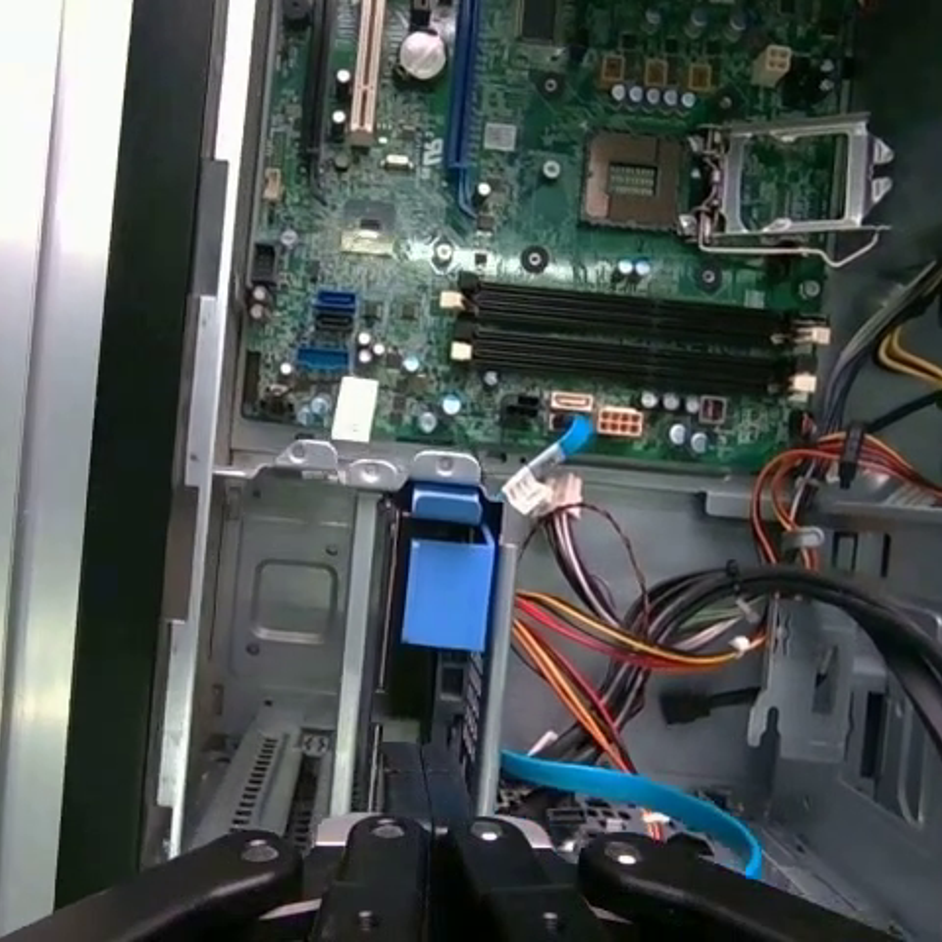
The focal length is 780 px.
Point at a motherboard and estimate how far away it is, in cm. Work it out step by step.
Position in the image: (540, 210)
Opposite edges: (253, 226), (830, 236)
Apparent size = √((830 − 253)² + (236 − 226)²) = 577 px
True size ≈ 24.2 cm
Depth = focal length × true size ÷ apparent size = 780 × 24.2 ÷ 577 = 32.7 cm
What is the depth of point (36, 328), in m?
0.352
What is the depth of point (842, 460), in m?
0.292
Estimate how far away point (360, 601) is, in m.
0.196
